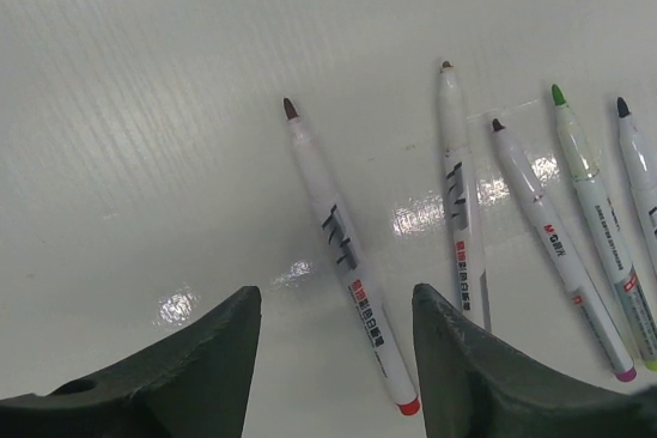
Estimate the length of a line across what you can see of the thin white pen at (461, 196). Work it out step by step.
Physical span ≈ 1.1 cm
Endpoints: (446, 198), (477, 195)
Span in the image = √((477 − 446)² + (198 − 195)²) = 31 px
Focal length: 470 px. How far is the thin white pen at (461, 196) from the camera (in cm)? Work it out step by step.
Distance from the camera = focal length × physical span ÷ span in the image = 470 × 1.1 ÷ 31 = 16.7 cm
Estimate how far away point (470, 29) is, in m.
0.153
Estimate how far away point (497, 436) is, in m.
0.063
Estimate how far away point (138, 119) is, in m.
0.151
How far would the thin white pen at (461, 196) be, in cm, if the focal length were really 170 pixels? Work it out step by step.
Distance from the camera = focal length × physical span ÷ span in the image = 170 × 1.1 ÷ 31 = 6.0 cm
